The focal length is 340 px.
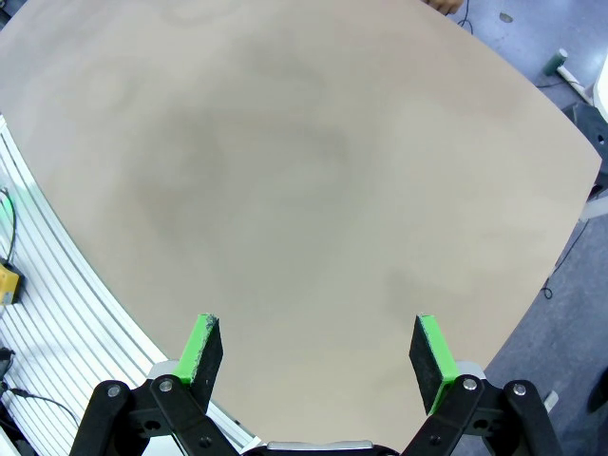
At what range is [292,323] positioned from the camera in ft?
1.20

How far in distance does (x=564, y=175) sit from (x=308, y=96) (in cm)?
36.1

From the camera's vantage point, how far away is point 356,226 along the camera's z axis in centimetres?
37.3

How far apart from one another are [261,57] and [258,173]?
0.545 ft

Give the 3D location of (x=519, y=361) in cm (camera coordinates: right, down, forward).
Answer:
(87.6, 51.5, 114.8)

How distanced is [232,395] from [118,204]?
0.908 ft

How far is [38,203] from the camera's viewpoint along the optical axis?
56.6 cm

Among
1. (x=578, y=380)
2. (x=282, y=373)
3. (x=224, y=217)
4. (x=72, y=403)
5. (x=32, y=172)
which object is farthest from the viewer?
(x=578, y=380)

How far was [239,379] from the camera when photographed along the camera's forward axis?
0.36 metres

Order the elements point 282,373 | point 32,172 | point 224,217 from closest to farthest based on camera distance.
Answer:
point 282,373 < point 224,217 < point 32,172

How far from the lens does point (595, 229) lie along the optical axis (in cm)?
118.4

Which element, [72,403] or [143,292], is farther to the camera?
[72,403]

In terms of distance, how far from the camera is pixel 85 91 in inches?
16.77

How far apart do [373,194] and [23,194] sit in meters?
0.74

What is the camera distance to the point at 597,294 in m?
1.15

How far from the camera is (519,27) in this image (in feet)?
4.41

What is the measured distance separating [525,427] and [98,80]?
1.979ft

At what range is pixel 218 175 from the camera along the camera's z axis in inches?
15.39

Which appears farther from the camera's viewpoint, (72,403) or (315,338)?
(72,403)

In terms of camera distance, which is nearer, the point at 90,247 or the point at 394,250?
the point at 394,250

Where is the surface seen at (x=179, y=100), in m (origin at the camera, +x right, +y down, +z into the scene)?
(-0.169, -0.181, 0.409)

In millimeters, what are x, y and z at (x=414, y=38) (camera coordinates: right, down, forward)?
(150, -273, 401)

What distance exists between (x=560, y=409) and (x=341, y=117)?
5.301 ft
